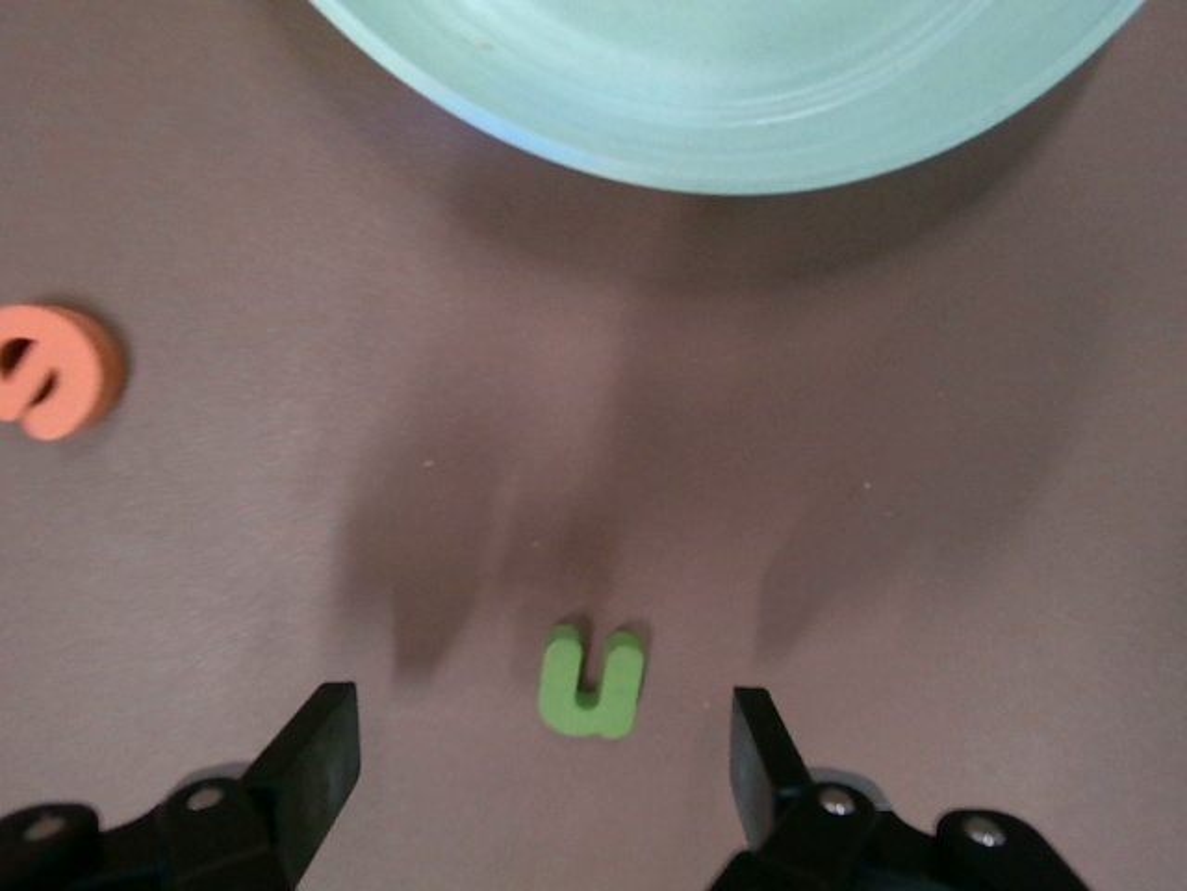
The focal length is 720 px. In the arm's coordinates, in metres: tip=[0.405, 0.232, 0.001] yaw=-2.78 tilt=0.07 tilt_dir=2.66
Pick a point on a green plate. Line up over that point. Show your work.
Green plate: pixel (724, 97)
Going straight down, the gripper lands at: (551, 697)
Gap right in the image ≈ 0.038 m
Gap up in the image ≈ 0.132 m
Image right, in the arm's axes = (cos(yaw), sin(yaw)) = (cos(-2.78), sin(-2.78)) = (-0.935, -0.354)
Image up, in the arm's axes = (-sin(yaw), cos(yaw)) = (0.354, -0.935)
Move = gap right × image right + gap up × image up = 0.038 × (-0.935, -0.354) + 0.132 × (0.354, -0.935) = (0.011, -0.137) m
Goal = tip + move = (0.405, 0.232) + (0.011, -0.137) = (0.416, 0.095) m
Distance to move = √(0.011² + (-0.137)²) = 0.137 m
Lined up to begin with (within 0.02 m)? 0.137 ≥ 0.02, so no
